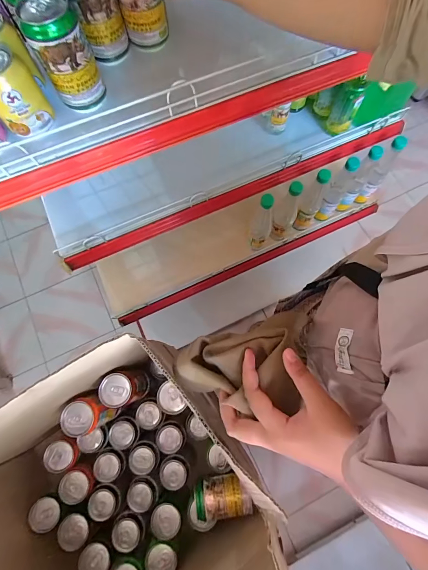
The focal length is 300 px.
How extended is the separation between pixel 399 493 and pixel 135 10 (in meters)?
0.59

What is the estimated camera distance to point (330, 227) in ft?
3.01

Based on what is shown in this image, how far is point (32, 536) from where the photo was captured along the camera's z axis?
0.59 meters

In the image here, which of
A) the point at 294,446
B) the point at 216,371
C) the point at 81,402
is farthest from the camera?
the point at 81,402

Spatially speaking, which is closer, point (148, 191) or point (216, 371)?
point (216, 371)

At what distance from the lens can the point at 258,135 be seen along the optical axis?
0.71 metres

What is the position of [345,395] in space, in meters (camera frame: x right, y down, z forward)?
(0.148, 0.123, 0.338)

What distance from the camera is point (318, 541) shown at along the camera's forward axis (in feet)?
3.39

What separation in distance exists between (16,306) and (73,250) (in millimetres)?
834

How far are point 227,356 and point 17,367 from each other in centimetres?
121.1

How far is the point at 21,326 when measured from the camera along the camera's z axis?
1270 mm

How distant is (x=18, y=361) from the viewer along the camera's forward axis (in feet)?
4.03

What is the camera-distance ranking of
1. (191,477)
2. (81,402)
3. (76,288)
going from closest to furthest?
(81,402) < (191,477) < (76,288)

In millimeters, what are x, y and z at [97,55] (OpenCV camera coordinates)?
(-172, -341, 435)

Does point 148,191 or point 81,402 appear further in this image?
point 148,191

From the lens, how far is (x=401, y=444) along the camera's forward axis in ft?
0.66

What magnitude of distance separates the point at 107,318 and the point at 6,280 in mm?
502

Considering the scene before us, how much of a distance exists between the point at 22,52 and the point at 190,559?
89.0 cm

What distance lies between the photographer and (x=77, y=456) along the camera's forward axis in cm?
63.2

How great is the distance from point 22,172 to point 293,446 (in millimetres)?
463

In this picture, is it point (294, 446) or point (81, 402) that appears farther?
point (81, 402)

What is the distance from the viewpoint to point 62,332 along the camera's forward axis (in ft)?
4.07

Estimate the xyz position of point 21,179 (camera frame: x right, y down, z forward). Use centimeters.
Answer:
(-26.1, -14.5, 41.0)
